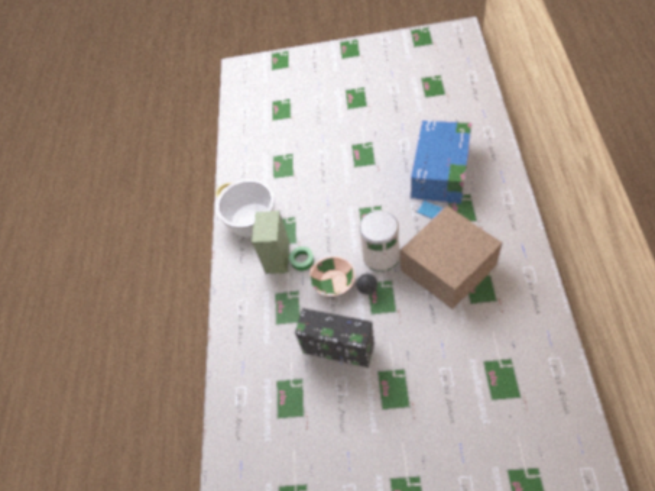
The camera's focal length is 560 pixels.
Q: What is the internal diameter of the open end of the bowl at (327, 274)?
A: Roughly 85 mm.
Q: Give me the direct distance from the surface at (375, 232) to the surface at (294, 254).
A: Roughly 193 mm.
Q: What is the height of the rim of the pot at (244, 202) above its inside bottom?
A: Roughly 61 mm.
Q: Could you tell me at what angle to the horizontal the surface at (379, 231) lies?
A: Roughly 0 deg.
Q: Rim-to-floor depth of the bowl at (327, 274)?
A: Roughly 24 mm.
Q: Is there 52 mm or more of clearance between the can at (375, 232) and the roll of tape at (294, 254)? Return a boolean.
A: True
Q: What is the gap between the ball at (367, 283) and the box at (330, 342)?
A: Roughly 88 mm.
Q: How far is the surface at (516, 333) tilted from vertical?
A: Roughly 90 deg.
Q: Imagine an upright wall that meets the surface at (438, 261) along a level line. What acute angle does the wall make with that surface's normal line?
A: Roughly 0 deg.
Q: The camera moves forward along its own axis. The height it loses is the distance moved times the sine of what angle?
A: Roughly 56 deg.
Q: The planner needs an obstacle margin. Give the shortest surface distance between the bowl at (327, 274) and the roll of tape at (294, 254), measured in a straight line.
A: Roughly 17 mm.
